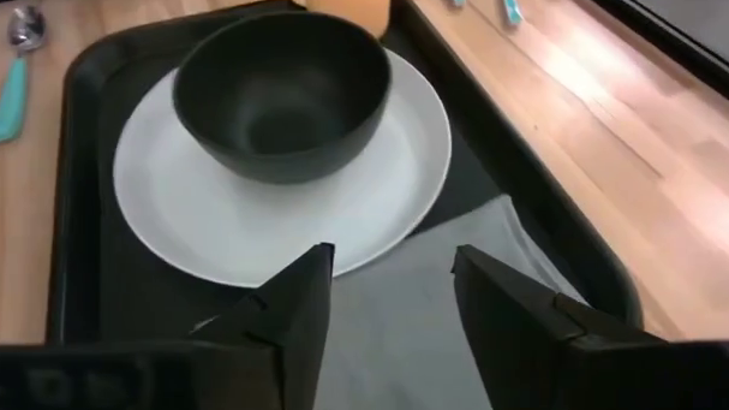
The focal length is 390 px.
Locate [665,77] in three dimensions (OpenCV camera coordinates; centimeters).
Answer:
(30.1, -12.7, 38.4)

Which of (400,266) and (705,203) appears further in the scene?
(705,203)

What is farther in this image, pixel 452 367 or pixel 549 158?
pixel 549 158

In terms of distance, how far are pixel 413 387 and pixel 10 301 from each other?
27.6 centimetres

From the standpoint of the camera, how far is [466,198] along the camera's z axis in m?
0.305

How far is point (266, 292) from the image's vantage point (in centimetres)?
7.7

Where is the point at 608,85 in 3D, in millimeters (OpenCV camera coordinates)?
(239, -117, 378)

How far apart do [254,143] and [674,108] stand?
38.4 centimetres

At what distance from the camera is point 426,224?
0.293 m

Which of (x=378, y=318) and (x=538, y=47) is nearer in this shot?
(x=378, y=318)

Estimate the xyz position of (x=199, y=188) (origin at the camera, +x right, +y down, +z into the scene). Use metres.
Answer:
(-0.128, -0.013, 0.302)

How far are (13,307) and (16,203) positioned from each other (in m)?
0.092

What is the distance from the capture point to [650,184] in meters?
0.315

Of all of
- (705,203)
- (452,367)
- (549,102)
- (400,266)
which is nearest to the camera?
(452,367)

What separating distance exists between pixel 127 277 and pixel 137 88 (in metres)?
0.200

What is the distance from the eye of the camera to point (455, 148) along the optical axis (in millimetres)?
333

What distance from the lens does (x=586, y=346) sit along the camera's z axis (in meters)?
0.055

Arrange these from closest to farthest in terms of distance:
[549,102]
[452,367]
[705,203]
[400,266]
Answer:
[452,367] < [400,266] < [705,203] < [549,102]

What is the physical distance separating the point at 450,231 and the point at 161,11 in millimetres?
422

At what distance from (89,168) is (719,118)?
1.813ft

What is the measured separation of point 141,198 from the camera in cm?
28.1

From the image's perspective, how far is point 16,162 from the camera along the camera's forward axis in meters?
0.329

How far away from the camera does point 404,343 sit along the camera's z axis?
23.9cm
